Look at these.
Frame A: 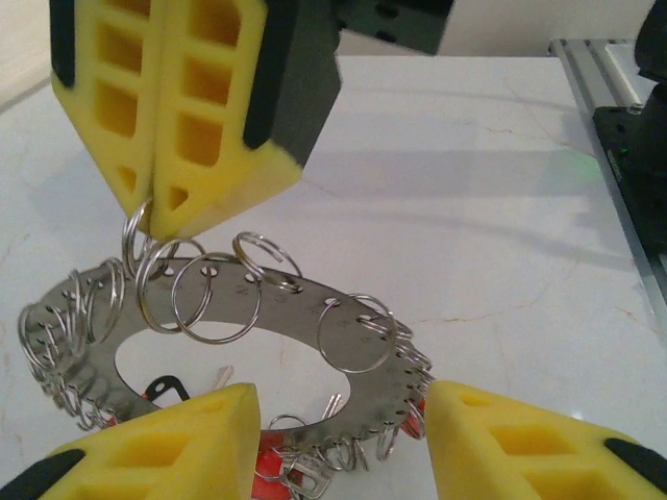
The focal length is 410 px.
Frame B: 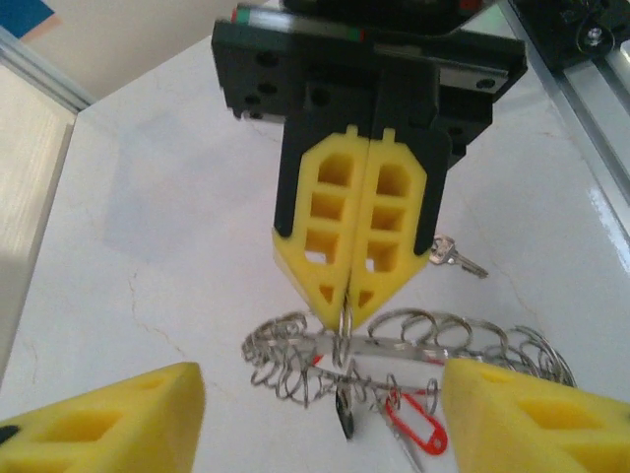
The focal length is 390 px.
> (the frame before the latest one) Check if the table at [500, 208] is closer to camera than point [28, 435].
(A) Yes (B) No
(B)
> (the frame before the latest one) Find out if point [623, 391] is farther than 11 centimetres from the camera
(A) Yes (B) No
(A)
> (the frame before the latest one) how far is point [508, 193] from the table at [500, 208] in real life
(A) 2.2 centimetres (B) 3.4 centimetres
(A)
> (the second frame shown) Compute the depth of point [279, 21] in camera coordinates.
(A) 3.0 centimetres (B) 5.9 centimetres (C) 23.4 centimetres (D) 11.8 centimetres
(D)
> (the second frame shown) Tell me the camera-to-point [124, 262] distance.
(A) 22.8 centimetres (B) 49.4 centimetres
(B)
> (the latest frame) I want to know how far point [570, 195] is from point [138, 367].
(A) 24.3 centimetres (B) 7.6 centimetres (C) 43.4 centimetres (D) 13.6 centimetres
(C)
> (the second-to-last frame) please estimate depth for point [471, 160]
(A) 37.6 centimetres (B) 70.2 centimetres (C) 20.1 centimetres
(A)
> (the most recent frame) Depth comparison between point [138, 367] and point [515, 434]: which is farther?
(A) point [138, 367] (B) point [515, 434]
(A)
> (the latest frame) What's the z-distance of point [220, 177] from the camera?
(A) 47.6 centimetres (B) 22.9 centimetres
(A)
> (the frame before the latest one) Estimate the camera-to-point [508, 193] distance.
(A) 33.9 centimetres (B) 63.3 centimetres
(A)
